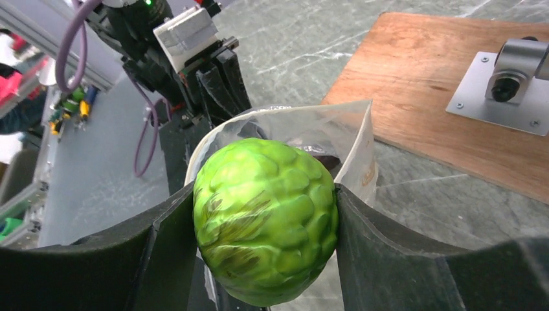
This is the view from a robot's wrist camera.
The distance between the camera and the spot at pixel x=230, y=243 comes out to 102 millimeters.
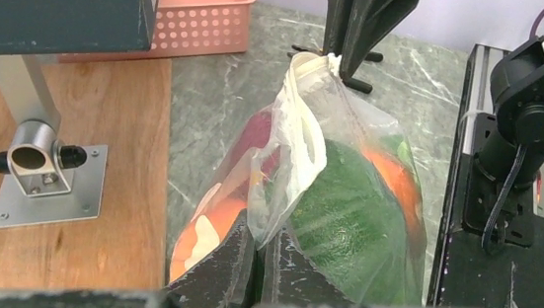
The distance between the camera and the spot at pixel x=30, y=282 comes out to 365 millimeters.
